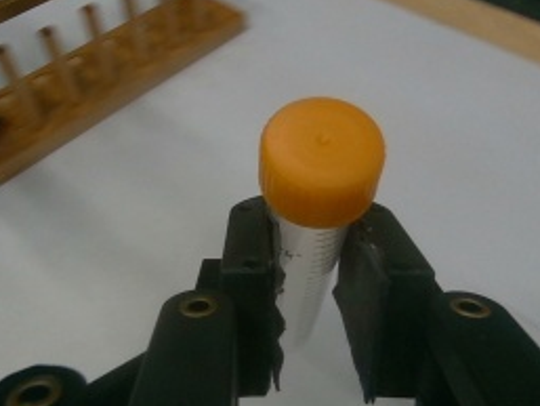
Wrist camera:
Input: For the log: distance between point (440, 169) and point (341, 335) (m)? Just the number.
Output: 0.137
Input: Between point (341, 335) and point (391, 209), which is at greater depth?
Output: point (391, 209)
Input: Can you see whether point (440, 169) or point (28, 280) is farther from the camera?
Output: point (440, 169)
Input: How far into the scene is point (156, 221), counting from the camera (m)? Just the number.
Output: 0.276
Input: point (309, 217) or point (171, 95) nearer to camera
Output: point (309, 217)
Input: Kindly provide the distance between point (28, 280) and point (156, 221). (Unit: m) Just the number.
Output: 0.077
